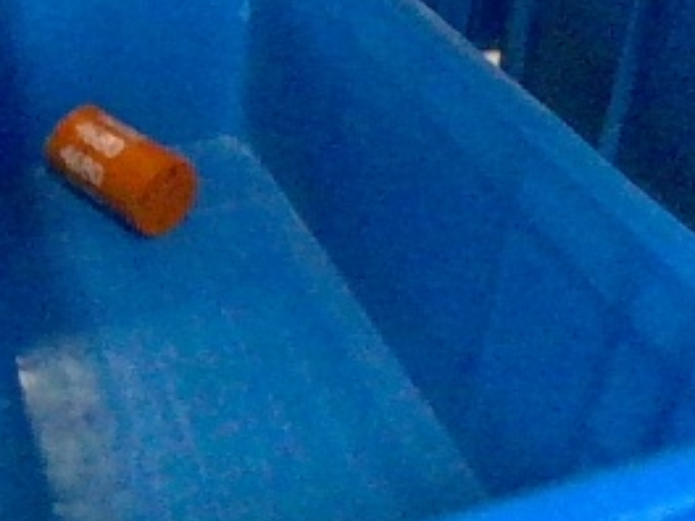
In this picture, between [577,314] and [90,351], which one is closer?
[577,314]

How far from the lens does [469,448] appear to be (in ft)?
1.445

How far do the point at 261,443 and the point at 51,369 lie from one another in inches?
4.24

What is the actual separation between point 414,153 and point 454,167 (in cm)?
3.2

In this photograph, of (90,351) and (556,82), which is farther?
(556,82)

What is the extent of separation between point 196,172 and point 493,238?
260 mm

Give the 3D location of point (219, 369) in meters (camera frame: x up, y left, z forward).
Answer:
(-0.051, 0.060, 0.488)

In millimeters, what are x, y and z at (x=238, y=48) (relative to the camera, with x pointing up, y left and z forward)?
(119, 62, 596)

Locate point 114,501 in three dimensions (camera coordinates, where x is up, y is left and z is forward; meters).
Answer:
(-0.100, 0.096, 0.425)

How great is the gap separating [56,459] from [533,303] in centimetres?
21.1

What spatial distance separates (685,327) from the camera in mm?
302

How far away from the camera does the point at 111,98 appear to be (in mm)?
585

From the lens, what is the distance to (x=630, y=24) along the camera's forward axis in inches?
22.06

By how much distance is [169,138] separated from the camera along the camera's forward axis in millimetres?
614

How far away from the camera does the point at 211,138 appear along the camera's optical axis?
2.050 feet

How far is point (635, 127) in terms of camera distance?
590mm

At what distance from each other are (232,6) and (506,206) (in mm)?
265

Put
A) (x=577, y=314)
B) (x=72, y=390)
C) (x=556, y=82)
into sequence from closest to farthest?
(x=577, y=314) → (x=72, y=390) → (x=556, y=82)

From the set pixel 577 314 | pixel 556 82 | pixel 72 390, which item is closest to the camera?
pixel 577 314

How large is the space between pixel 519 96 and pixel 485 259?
60 millimetres

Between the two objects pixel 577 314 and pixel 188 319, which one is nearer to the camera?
pixel 577 314

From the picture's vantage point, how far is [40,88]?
0.563 m

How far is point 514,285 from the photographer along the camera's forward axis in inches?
14.97
